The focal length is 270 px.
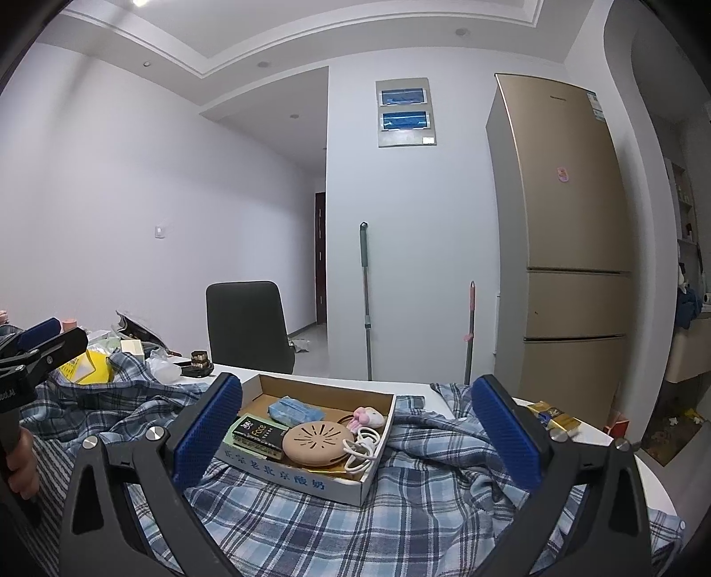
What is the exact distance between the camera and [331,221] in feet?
4.938

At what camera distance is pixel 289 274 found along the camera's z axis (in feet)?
11.924

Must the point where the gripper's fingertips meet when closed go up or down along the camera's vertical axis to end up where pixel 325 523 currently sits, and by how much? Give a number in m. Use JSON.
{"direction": "down", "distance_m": 0.171}

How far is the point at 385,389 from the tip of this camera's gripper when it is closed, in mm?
401

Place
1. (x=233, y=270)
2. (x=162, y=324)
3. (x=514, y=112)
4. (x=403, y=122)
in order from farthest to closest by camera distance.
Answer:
(x=233, y=270), (x=162, y=324), (x=403, y=122), (x=514, y=112)

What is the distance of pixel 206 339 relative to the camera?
2148 mm

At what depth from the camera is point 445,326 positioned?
1.383m

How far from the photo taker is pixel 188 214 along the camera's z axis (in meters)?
1.881

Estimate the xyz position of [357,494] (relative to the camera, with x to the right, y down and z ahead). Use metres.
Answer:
(0.003, 0.183, 0.204)

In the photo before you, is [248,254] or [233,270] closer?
[233,270]

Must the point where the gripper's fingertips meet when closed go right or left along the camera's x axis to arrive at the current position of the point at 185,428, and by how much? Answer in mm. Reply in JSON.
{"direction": "left", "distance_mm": 56}

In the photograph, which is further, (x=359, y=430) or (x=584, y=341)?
(x=584, y=341)

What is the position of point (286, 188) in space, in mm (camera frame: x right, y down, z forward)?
(-914, -1469, 3442)

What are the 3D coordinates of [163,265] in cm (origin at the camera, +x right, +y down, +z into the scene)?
(-142.7, -23.3, 168.0)

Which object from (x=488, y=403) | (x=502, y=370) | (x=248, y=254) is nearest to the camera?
(x=488, y=403)

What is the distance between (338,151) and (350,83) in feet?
1.749

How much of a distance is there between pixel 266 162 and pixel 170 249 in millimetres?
1765

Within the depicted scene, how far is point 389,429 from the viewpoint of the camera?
0.306m

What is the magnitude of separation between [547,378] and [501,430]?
1020 mm

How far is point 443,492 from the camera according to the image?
0.215m

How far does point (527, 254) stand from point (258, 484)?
0.970 m

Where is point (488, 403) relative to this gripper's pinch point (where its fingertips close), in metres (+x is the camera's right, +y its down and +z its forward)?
(0.053, 0.006, -0.035)

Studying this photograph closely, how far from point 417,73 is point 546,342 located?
1.654 meters

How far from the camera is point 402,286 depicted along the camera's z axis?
1430mm

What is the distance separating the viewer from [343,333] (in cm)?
154.6

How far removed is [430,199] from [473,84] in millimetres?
855

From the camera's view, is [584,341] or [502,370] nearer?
[584,341]
